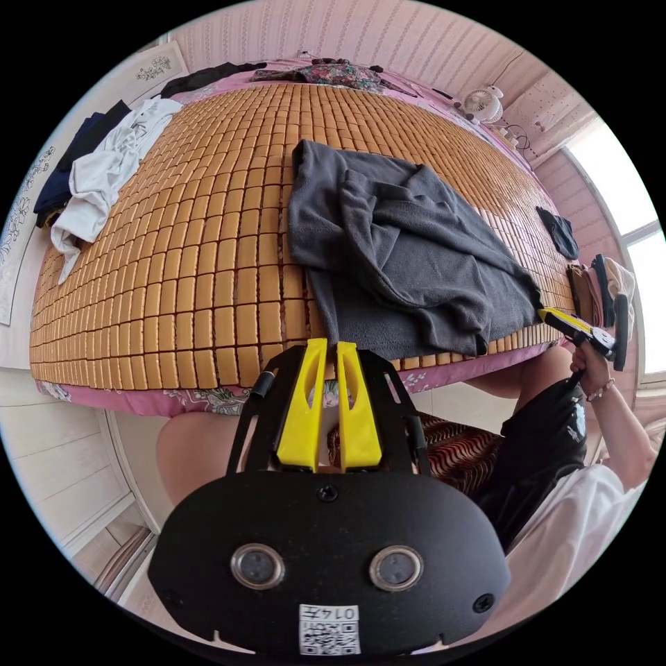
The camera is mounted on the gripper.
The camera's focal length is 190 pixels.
the bamboo mat at (194,264) camera distance: 162 mm
the point at (266,190) camera distance: 181 mm
the point at (424,338) camera distance: 189 mm
